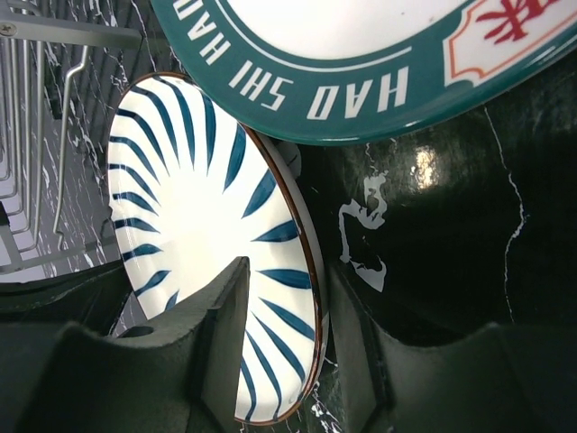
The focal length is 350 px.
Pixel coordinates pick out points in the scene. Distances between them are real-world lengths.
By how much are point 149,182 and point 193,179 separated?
0.051 metres

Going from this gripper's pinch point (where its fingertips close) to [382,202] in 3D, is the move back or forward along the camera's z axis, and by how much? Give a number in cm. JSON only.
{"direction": "back", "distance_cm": 2.1}

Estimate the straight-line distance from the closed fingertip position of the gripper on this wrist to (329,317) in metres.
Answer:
0.032

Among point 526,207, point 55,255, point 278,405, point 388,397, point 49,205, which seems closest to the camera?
point 388,397

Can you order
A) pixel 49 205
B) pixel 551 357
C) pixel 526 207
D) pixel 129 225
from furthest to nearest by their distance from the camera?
pixel 49 205, pixel 129 225, pixel 526 207, pixel 551 357

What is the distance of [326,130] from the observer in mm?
108

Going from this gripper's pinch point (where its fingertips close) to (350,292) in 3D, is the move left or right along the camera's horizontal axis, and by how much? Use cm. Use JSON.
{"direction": "right", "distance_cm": 1.9}

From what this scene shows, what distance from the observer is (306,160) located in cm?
14.7

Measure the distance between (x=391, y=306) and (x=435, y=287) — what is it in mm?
38

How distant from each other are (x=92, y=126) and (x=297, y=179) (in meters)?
0.237

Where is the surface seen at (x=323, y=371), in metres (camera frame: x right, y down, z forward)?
(0.016, 0.076, 0.177)

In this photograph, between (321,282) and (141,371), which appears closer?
(141,371)

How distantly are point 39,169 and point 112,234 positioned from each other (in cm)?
20.6

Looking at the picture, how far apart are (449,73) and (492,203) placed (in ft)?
0.136

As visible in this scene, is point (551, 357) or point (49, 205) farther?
point (49, 205)

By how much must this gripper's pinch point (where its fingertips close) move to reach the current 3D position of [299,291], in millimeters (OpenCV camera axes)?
(5, 13, 14)

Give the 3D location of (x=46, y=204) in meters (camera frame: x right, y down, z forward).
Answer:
(-0.348, -0.023, 0.494)

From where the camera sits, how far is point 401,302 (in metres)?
0.133

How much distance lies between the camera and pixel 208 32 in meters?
0.142

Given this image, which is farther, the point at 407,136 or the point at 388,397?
the point at 407,136

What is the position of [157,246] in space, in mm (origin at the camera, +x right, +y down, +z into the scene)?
(-97, 19, 254)

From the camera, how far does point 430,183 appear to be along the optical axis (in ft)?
0.374

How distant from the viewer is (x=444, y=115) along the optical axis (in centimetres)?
8.3

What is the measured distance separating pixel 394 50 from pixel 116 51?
0.696ft

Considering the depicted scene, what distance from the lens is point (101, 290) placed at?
269mm

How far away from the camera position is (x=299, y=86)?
12.0 centimetres

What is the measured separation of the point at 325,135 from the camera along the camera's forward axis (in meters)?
0.108
